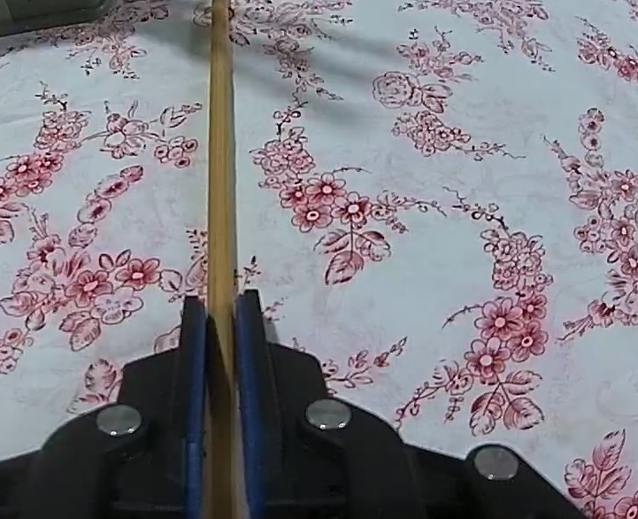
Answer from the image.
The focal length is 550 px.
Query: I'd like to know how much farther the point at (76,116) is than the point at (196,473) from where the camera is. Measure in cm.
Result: about 9 centimetres
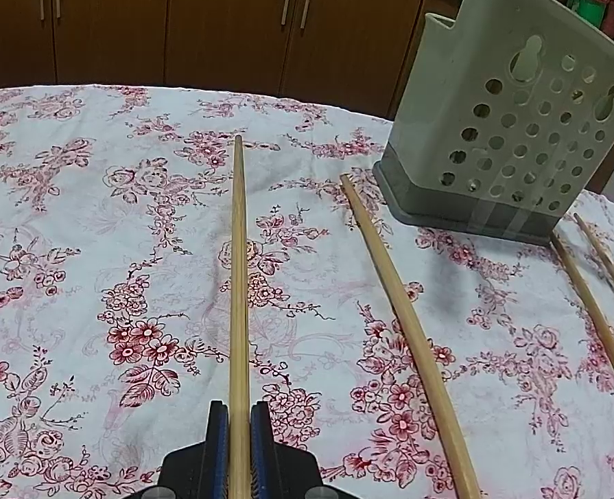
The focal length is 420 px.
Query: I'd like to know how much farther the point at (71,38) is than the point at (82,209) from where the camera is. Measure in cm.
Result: about 90 centimetres
